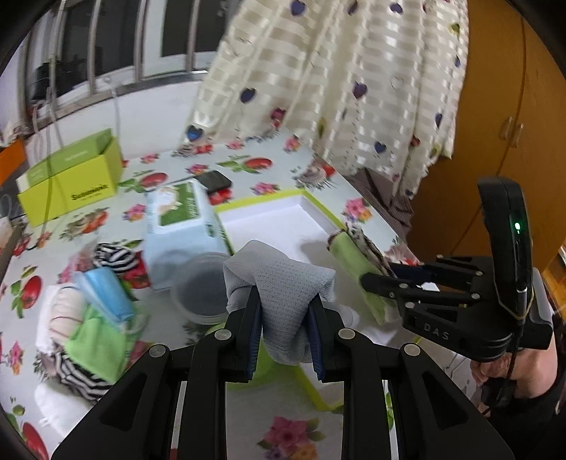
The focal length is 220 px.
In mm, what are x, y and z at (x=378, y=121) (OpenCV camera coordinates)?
(343, -409, 636)

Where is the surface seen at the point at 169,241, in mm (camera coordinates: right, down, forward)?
(-117, 4, 206)

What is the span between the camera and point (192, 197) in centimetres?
25.0

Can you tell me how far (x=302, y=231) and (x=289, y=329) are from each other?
0.23m

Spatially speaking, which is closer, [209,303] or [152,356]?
[152,356]

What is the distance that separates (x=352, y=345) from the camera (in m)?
0.07

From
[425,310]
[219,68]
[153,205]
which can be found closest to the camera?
[425,310]

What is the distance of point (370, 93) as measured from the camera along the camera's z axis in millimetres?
573

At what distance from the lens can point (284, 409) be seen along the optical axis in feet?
0.49

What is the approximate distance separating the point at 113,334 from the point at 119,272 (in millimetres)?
86

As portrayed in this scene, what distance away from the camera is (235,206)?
309mm

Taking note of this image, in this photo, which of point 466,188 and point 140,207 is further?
point 466,188

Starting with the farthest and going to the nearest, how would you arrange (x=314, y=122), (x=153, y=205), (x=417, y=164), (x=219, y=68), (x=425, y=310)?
1. (x=417, y=164)
2. (x=314, y=122)
3. (x=219, y=68)
4. (x=153, y=205)
5. (x=425, y=310)

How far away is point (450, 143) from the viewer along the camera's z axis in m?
0.64

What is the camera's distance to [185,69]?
39.1cm

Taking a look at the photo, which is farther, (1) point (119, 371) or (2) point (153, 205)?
(2) point (153, 205)

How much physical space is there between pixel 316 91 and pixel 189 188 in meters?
0.51

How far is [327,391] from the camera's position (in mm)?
161

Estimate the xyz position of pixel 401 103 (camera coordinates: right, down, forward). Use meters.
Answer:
(0.408, -0.454, 0.552)

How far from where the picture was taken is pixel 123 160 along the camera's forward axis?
18.07 inches

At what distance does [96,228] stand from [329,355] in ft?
1.32

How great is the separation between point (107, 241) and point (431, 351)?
47.9 centimetres

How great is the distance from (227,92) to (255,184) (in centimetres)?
26.7
